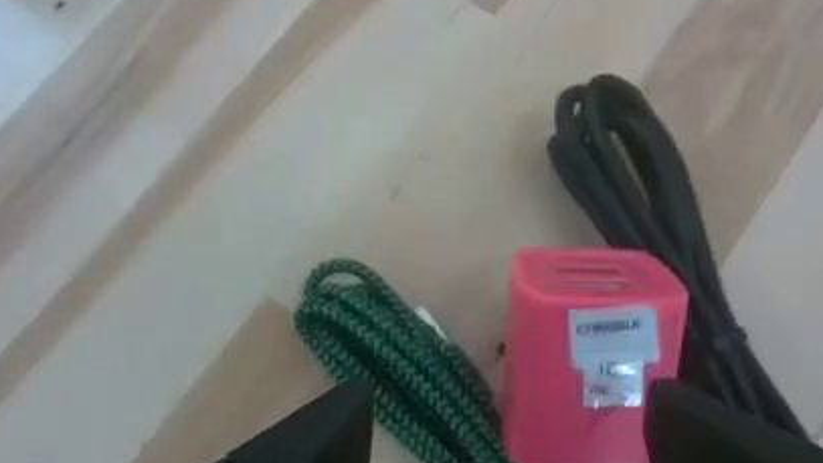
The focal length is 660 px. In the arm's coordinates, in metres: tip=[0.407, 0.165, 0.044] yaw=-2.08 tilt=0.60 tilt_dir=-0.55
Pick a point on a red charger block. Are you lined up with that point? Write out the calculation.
Red charger block: at (595, 387)
Spot straight below the gripper: (496, 411)
Offset right in the picture ≈ 0.017 m
Offset up in the picture ≈ 0.004 m
Picture right, in the arm's axes = (cos(yaw), sin(yaw)) = (cos(-2.08), sin(-2.08)) = (-0.487, -0.873)
Picture up, in the arm's axes = (-sin(yaw), cos(yaw)) = (0.873, -0.487)
Move = offset right × picture right + offset up × picture up = 0.017 × (-0.487, -0.873) + 0.004 × (0.873, -0.487) = (-0.005, -0.017) m
Goal = tip + move = (0.407, 0.165) + (-0.005, -0.017) = (0.402, 0.148) m
Distance to move = √((-0.005)² + (-0.017)²) = 0.018 m
Lined up (within 0.02 m)? 0.018 < 0.02, so yes
